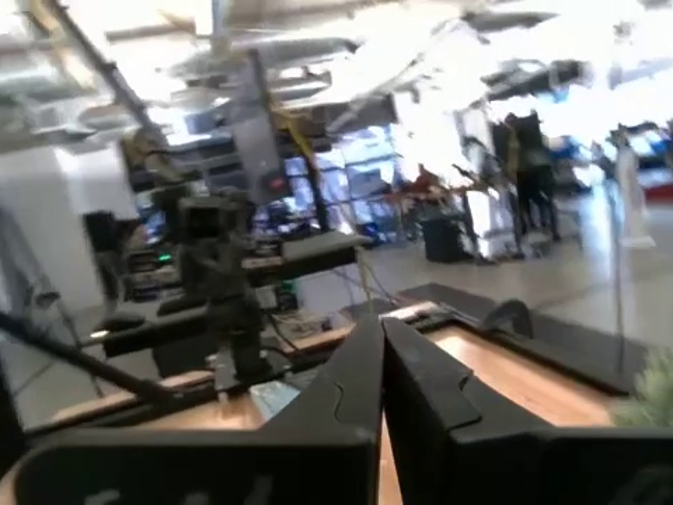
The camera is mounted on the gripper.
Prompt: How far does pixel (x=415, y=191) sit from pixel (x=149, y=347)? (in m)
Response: 4.638

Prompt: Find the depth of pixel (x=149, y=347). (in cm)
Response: 118.1

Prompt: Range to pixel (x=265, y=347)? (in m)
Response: 0.794

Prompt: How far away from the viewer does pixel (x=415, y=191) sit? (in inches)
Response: 215.6

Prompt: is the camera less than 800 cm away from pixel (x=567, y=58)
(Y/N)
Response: Y

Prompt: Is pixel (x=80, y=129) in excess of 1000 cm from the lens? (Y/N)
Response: N

